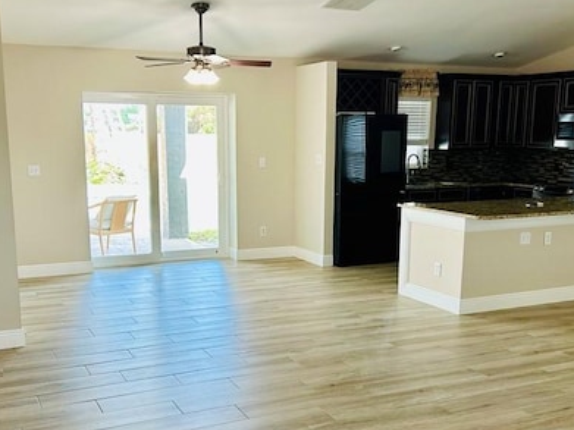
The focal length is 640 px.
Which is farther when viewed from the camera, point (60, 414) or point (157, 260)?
point (157, 260)

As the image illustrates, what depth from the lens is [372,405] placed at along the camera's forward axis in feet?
11.3

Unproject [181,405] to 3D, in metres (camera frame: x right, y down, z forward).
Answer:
(-0.58, 1.05, 3.42)

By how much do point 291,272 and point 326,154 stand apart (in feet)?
4.55

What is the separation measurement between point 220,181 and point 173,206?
2.13ft

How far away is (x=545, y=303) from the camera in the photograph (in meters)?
5.68

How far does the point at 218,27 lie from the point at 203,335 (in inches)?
125

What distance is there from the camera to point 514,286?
5551 mm

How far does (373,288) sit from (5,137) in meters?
3.61

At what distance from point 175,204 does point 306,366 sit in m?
3.98

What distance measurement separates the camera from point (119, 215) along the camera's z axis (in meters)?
7.25

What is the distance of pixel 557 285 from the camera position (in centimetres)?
578

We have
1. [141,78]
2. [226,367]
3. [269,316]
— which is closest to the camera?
[226,367]

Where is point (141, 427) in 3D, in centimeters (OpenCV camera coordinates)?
(-74, 108, 315)

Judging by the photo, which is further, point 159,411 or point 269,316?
point 269,316

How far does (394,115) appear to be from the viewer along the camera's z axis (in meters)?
7.32

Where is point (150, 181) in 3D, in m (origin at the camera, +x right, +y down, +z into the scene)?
(-1.58, -0.38, 7.38)

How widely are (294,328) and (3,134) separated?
2.48 metres

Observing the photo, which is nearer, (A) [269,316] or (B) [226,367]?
(B) [226,367]

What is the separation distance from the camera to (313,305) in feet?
18.3

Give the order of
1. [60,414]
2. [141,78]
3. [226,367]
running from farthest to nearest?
[141,78], [226,367], [60,414]

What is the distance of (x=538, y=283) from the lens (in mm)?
5679

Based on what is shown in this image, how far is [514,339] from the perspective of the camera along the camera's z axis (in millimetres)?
4642
